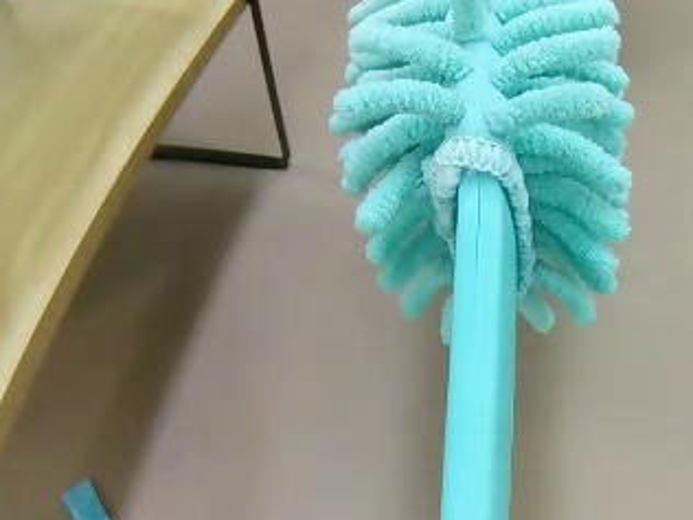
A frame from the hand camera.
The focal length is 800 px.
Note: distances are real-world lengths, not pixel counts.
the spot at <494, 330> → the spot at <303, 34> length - 629mm.
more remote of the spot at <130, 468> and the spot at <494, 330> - The spot at <130, 468>.
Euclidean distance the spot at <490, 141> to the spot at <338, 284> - 392mm.
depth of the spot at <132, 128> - 408mm.
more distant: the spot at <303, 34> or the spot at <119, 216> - The spot at <303, 34>.
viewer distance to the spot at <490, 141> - 141mm.
